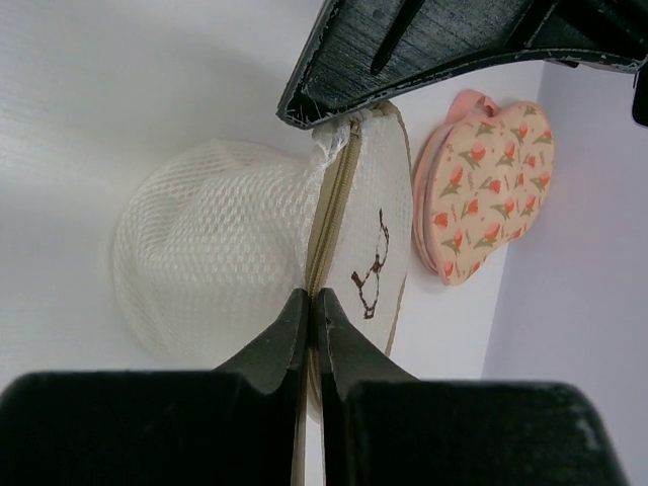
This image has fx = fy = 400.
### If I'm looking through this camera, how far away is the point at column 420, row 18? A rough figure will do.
The depth is 13 centimeters.

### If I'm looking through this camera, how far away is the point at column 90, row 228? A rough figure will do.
The depth is 23 centimeters.

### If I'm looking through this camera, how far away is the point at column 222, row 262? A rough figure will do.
The depth is 18 centimeters.

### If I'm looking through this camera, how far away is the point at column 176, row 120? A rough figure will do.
The depth is 25 centimeters.

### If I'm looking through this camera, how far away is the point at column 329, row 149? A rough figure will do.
The depth is 15 centimeters.

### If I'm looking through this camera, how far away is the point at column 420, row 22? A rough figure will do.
The depth is 13 centimeters.

